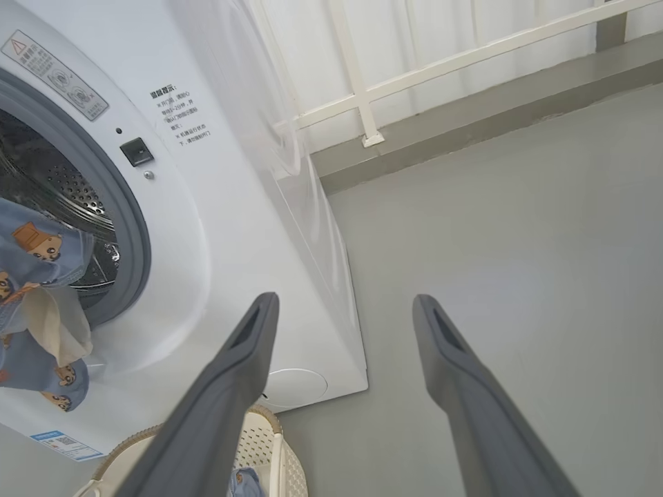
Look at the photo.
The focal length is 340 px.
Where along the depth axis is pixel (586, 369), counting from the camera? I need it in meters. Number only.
0.442
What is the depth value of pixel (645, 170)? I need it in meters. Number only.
0.671
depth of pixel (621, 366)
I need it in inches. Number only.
16.8
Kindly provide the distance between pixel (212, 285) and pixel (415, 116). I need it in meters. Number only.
1.030
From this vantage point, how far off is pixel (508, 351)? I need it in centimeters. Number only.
50.4
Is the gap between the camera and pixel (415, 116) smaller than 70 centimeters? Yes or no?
No
